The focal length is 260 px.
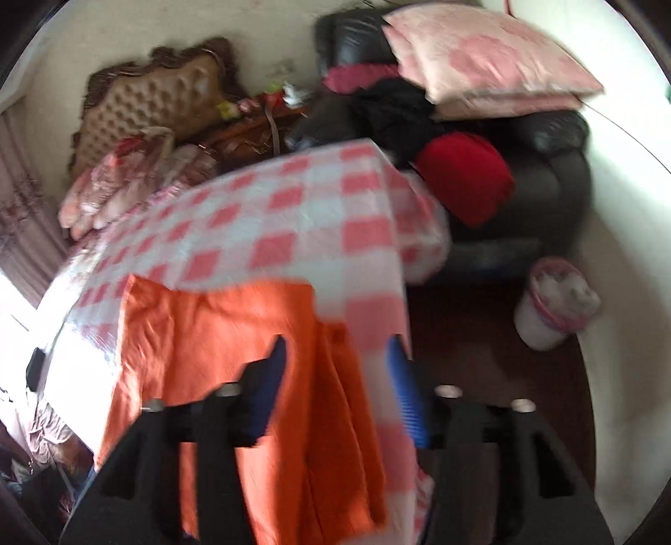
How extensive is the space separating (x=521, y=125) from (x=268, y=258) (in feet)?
2.45

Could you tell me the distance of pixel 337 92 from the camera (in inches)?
30.37

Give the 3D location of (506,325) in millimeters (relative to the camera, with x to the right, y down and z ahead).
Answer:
(572, 158, 742)

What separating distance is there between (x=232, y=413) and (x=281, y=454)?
0.256 ft

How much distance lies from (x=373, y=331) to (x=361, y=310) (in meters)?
0.02

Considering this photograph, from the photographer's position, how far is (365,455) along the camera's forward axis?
13.9cm

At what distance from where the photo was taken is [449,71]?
409mm

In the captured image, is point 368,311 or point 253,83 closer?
point 368,311

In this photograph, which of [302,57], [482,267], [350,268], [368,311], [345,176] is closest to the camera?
[368,311]

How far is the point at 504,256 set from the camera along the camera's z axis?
2.142 feet

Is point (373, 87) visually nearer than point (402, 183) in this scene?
No

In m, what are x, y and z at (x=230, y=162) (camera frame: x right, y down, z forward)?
(-0.509, -0.550, 1.057)

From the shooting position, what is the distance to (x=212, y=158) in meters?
1.04

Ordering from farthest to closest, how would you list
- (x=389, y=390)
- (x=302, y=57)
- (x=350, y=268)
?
(x=302, y=57) → (x=350, y=268) → (x=389, y=390)

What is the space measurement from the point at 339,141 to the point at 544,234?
629 millimetres

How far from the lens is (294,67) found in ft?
3.41

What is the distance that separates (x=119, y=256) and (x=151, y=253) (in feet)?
0.59

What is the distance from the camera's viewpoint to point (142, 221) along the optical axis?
52.8 centimetres

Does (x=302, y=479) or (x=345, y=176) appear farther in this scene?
(x=345, y=176)

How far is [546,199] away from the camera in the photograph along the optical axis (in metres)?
0.49

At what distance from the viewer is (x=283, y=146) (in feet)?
3.30

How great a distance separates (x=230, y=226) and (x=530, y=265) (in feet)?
2.69

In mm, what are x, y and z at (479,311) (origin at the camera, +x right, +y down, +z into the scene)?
(487, 112, 801)
